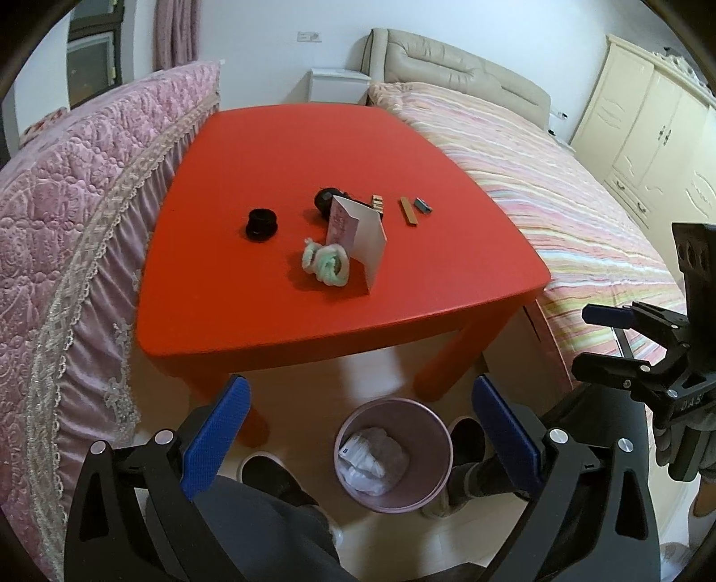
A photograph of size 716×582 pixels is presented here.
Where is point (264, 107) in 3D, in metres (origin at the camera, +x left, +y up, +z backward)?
(0.273, 0.556, -0.599)

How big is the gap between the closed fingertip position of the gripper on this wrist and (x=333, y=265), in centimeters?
12.9

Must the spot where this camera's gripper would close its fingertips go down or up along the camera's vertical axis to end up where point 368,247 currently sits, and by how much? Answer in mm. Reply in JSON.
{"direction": "up", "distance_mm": 85}

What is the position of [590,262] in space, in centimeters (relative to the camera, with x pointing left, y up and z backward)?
(-59.4, 10.6, -52.2)

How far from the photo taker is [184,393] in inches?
22.67

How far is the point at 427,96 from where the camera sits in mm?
1135

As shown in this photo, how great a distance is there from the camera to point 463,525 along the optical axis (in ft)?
1.61

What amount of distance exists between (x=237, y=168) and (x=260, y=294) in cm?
26.3

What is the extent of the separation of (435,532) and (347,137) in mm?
918

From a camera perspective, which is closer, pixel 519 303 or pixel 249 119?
pixel 519 303

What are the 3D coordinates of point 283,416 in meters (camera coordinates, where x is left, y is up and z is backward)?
(0.187, -0.269, -0.603)

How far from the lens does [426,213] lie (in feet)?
1.17

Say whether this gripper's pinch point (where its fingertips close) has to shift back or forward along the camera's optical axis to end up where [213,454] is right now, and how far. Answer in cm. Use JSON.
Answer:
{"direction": "back", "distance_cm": 5.7}

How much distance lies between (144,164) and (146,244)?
0.407ft

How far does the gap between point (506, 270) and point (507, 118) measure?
5.616ft

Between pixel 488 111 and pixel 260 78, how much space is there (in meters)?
1.54

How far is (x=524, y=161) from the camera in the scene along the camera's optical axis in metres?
0.90

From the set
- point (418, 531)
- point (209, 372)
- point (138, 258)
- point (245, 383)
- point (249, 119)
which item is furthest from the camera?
point (249, 119)

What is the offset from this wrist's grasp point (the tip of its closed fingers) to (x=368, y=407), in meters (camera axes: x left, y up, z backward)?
(-0.014, -0.149, -0.334)

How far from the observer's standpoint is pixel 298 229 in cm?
29.5

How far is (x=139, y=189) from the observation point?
0.28 m

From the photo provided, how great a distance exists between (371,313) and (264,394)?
50.3 centimetres

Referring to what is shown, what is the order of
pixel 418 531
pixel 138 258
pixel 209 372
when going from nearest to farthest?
pixel 209 372 < pixel 138 258 < pixel 418 531

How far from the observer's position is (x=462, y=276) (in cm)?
29.5

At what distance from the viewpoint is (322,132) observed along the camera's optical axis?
49.2cm

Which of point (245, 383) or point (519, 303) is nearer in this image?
point (245, 383)

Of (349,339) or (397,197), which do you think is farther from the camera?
(397,197)
